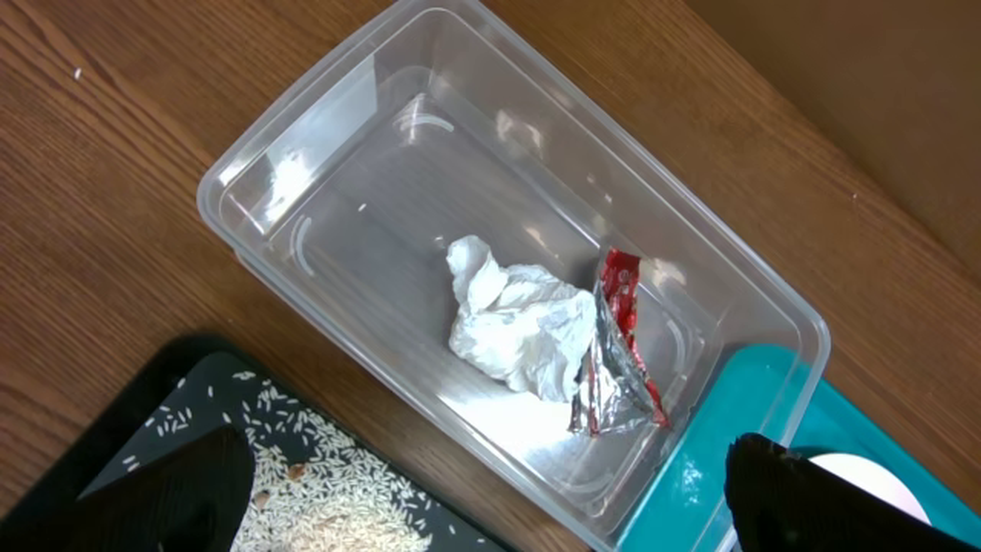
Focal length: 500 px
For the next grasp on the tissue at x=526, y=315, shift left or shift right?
right
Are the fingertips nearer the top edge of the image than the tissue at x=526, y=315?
no
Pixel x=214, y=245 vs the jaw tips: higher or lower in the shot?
higher
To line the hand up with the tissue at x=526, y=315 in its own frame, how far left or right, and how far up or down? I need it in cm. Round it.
right 2 centimetres and down 9 centimetres
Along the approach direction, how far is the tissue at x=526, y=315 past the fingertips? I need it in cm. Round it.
20 centimetres
